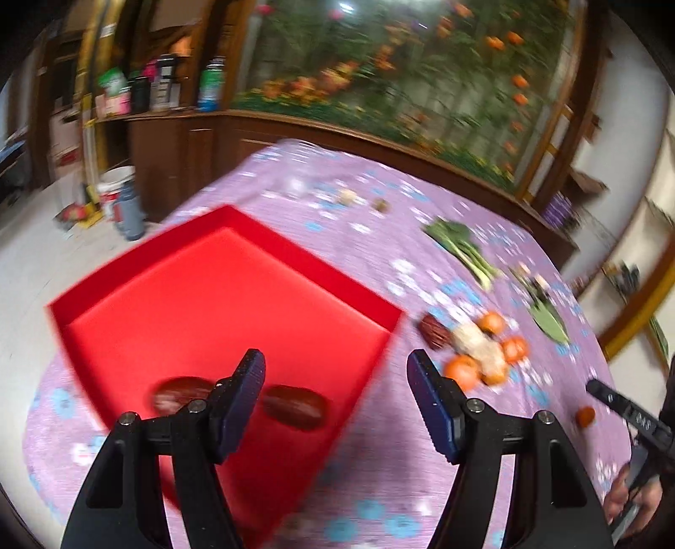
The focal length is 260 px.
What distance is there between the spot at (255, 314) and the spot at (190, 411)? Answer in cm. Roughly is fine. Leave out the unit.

16

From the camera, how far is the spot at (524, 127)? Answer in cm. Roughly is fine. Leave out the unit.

101

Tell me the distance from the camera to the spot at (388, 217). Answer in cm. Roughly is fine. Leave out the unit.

44

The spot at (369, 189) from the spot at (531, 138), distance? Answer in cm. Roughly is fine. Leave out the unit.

139

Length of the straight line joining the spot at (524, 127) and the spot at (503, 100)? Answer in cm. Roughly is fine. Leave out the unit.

22

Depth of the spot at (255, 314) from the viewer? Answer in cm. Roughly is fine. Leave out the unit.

22

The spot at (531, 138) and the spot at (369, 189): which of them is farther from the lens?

spot at (531, 138)

